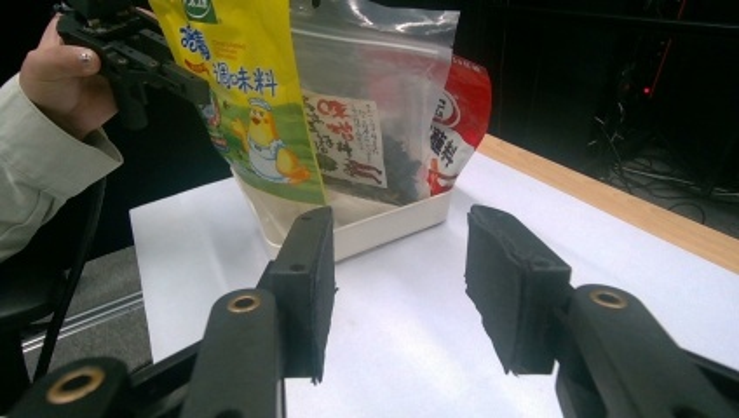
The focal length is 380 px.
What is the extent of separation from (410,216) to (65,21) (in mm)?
355

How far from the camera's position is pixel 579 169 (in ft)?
5.62

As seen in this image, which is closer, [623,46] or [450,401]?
[450,401]

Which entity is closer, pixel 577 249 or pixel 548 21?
pixel 577 249

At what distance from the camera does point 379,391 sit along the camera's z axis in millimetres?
295

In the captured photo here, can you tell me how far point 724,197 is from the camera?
61.35 inches

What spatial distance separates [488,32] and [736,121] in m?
0.96

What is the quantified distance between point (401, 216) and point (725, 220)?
1.72m

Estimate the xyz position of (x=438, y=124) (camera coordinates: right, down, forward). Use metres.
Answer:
(0.077, -0.093, 0.420)

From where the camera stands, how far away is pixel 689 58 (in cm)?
156.7

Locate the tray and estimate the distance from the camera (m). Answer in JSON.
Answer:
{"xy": [389, 227], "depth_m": 0.416}

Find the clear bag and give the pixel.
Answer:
[375, 105]

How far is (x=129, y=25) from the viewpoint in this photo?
0.33m

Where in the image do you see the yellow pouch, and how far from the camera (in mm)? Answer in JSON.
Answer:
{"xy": [248, 86], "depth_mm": 279}

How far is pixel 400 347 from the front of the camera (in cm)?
32.6

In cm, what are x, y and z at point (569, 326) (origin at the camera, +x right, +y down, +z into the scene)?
(3.5, 2.1, 6.7)

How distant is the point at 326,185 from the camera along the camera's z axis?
16.80 inches

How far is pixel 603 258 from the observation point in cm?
39.7

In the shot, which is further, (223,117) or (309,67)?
(223,117)

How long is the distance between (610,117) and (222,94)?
1922 millimetres
